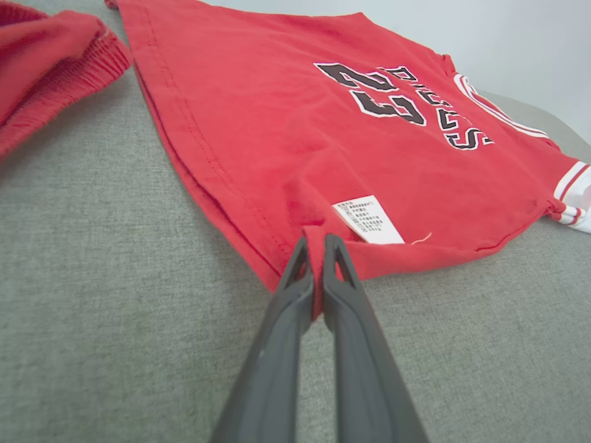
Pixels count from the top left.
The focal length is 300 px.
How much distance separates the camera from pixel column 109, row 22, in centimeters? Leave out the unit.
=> 19.4
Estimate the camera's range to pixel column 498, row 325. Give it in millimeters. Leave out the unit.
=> 160
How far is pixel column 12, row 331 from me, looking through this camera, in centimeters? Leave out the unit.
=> 9.4
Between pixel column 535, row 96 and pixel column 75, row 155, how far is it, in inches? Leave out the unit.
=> 39.6
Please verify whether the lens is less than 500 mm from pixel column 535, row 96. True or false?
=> False
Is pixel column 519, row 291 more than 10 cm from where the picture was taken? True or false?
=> True
